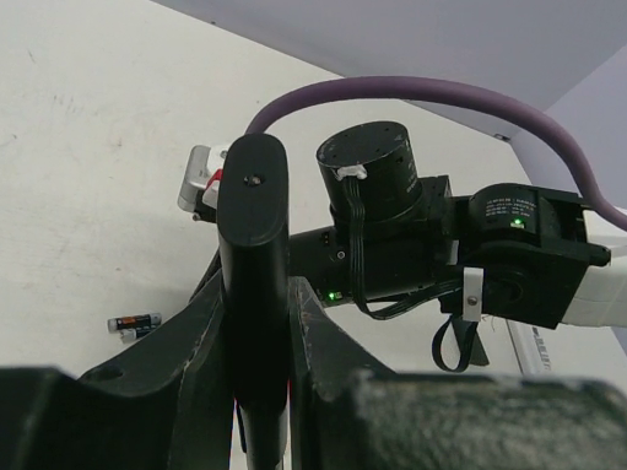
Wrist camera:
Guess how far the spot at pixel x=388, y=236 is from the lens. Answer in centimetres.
30.1
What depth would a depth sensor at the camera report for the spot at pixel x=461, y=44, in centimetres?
87.0
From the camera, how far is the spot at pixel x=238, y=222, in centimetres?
8.7
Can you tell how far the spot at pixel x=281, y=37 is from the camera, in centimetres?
78.7
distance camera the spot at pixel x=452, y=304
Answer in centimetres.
29.8
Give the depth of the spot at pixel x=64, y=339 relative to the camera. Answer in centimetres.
35.1
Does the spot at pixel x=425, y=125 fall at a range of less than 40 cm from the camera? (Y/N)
N
